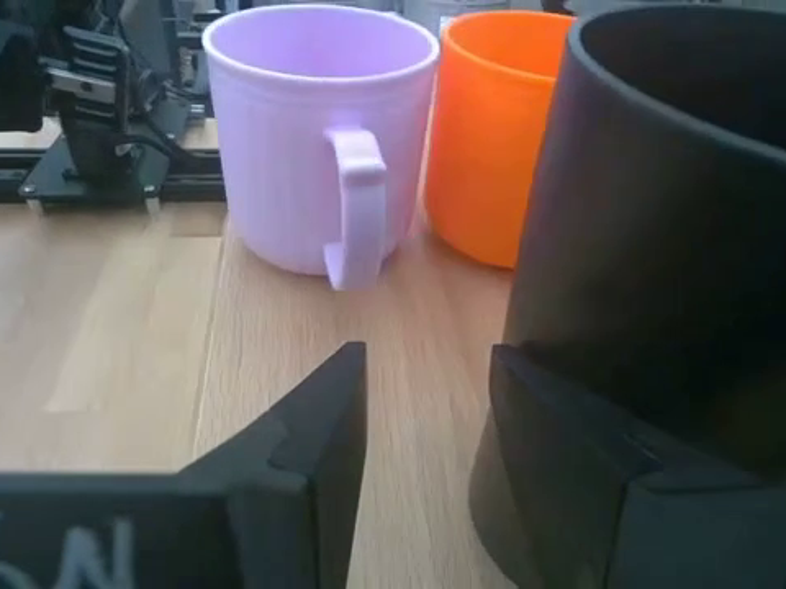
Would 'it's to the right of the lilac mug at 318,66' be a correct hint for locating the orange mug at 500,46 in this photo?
yes
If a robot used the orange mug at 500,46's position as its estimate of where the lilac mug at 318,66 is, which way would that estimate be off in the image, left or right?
right
